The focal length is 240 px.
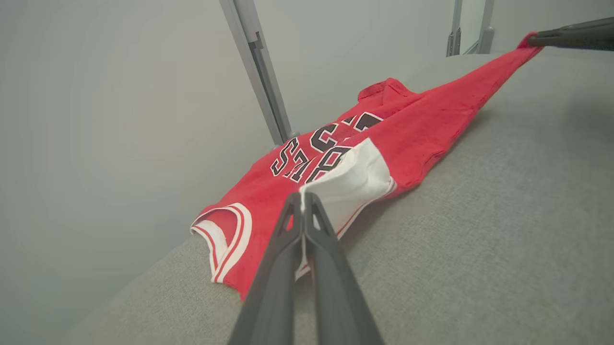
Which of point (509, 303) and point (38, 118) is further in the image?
point (38, 118)

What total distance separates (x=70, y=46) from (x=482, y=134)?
0.582m

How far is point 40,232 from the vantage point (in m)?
0.365

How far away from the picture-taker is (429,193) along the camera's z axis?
249 mm

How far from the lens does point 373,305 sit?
0.178m

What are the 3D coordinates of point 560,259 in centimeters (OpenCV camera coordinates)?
(19.4, 7.1, 16.7)

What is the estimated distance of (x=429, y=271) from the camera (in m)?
0.187

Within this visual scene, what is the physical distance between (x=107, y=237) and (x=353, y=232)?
0.469 meters

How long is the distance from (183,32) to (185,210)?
358mm

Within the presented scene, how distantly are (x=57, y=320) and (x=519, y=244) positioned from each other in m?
0.714

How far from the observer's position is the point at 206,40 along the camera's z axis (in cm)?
44.5

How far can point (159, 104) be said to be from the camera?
1.398 feet

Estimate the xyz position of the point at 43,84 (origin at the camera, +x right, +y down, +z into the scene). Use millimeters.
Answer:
(-369, -115, 319)

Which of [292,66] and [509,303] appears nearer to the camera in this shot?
[509,303]

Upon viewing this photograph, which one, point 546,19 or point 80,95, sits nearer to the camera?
point 80,95

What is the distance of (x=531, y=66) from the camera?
16.53 inches

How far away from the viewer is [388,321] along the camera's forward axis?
16.7cm
